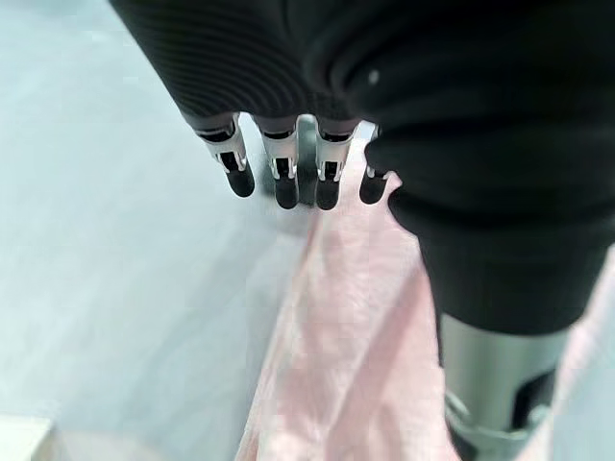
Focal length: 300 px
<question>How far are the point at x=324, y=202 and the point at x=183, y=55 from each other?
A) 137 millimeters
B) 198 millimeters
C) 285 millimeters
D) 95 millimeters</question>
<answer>A) 137 millimeters</answer>
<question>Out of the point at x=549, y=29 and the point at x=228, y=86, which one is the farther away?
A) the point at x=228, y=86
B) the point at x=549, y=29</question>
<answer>A) the point at x=228, y=86</answer>
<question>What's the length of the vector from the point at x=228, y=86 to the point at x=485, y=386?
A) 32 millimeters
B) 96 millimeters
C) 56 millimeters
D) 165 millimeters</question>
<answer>B) 96 millimeters</answer>
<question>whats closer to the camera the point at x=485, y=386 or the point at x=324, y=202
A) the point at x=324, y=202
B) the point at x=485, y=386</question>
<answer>B) the point at x=485, y=386</answer>
